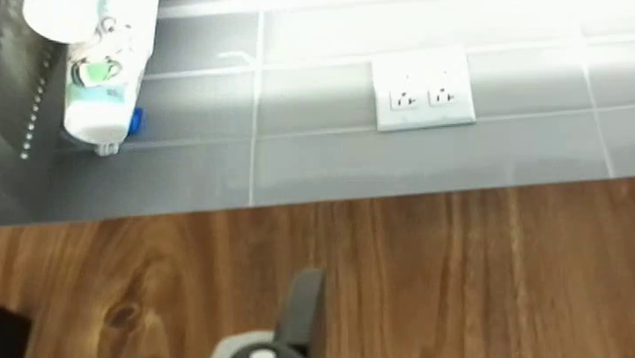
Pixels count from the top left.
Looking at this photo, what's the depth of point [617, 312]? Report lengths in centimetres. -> 27.6 cm, roughly.
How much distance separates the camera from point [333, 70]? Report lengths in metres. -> 0.799 m.
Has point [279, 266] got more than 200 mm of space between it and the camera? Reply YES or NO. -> YES
